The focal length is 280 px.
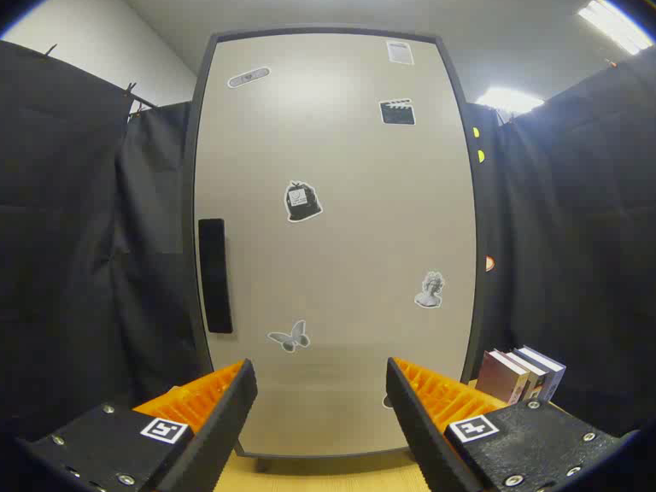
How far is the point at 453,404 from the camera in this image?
0.086 meters

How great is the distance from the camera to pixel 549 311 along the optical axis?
0.650 m

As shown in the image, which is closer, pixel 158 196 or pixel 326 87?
pixel 326 87

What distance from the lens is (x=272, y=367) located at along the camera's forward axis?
311 mm

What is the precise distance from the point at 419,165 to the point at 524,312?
803 mm

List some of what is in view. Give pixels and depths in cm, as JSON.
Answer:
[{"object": "tall beige cabinet", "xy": [331, 243], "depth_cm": 30.1}, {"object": "black vertical handle", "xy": [216, 275], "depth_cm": 29.4}]

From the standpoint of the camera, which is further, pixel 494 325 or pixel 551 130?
pixel 494 325

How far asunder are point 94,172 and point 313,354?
1161 millimetres

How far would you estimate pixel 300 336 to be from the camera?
1.017ft

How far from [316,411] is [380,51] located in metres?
0.570

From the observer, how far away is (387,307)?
0.312 meters

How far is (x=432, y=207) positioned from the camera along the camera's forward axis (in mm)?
302

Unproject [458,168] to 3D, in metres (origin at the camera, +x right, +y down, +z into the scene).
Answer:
(0.156, -0.106, 0.299)

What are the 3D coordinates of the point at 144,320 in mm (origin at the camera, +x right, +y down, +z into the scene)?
(-709, 333, 883)

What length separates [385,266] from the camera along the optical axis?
0.307 metres

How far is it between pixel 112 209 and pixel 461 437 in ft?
4.225

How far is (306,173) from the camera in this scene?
0.961 ft
